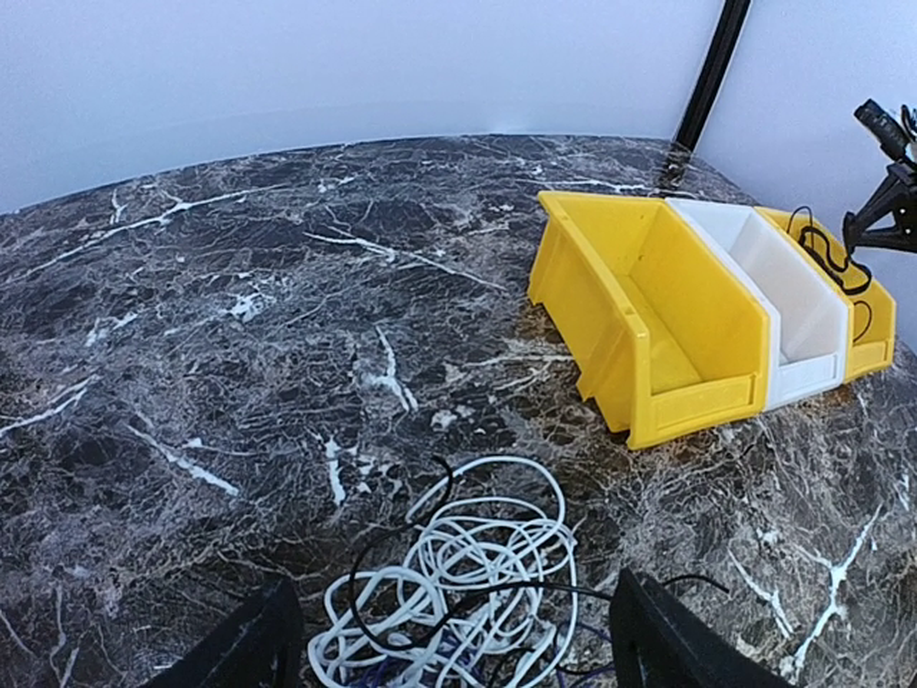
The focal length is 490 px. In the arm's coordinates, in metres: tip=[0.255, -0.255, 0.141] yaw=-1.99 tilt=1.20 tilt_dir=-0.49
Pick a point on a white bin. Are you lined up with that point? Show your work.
White bin: pixel (810, 318)
Going straight down, the gripper lands at: (405, 673)
Offset right in the image ≈ 0.320 m
Offset up in the image ≈ 0.227 m
Image right, in the arm's axes = (cos(yaw), sin(yaw)) = (cos(-1.99), sin(-1.99)) = (-0.407, -0.913)
Image up, in the arm's axes = (-sin(yaw), cos(yaw)) = (0.913, -0.407)
Move = offset right · image right + offset up · image up = 0.320 · (-0.407, -0.913) + 0.227 · (0.913, -0.407) = (0.077, -0.385) m
New position = tip + move = (0.255, -0.255) + (0.077, -0.385) = (0.332, -0.640) m
Length of the move = √(0.077² + (-0.385)²) = 0.393 m
Lined up (within 0.02 m)? 0.393 ≥ 0.02, so no
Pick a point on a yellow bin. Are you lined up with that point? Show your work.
Yellow bin: pixel (664, 333)
Going straight down, the gripper lands at: (405, 673)
Offset right in the image ≈ 0.190 m
Offset up in the image ≈ 0.236 m
Image right, in the arm's axes = (cos(yaw), sin(yaw)) = (cos(-1.99), sin(-1.99)) = (-0.407, -0.913)
Image up, in the arm's axes = (-sin(yaw), cos(yaw)) = (0.913, -0.407)
Move = offset right · image right + offset up · image up = 0.190 · (-0.407, -0.913) + 0.236 · (0.913, -0.407) = (0.138, -0.270) m
New position = tip + move = (0.255, -0.255) + (0.138, -0.270) = (0.393, -0.525) m
Length of the move = √(0.138² + (-0.270)²) = 0.303 m
Lined up (within 0.02 m)? 0.303 ≥ 0.02, so no
